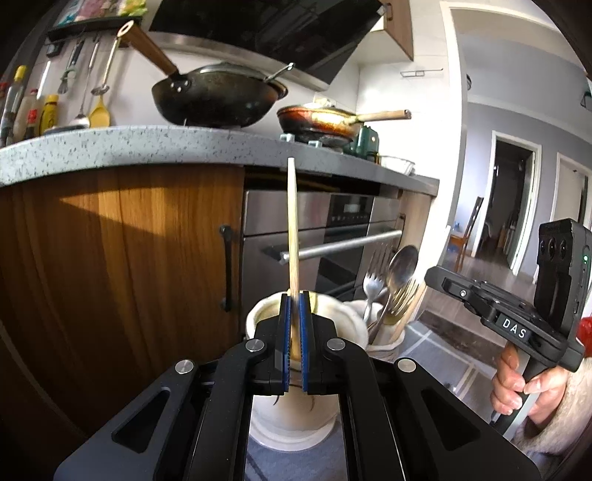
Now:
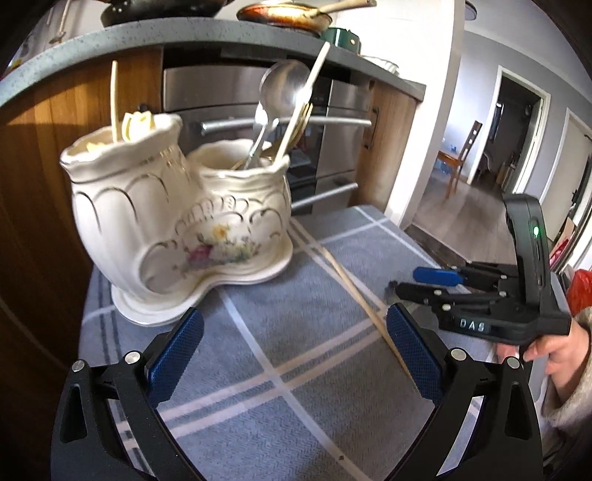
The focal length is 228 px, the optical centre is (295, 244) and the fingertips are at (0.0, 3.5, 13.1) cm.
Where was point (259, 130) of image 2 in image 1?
[368, 294]
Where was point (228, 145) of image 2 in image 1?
[348, 315]
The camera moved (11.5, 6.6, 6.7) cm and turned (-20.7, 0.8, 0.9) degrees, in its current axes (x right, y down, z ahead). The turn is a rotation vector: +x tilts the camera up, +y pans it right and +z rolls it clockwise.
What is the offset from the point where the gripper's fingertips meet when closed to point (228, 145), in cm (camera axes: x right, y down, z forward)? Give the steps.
Match in image 1: (348, 315)
Lens distortion: too large to triangulate
Estimated depth ≈ 18.0 cm
Right of the camera ≈ -5.9 cm
Down from the camera ≈ -8.6 cm
From the fingertips = (right, down, depth) - fingertips = (-5.9, -8.6, 18.0) - (0.0, 3.5, 13.1) = (-5.9, -12.1, 4.9) cm
If I closed now, would that point be between the fingertips? no
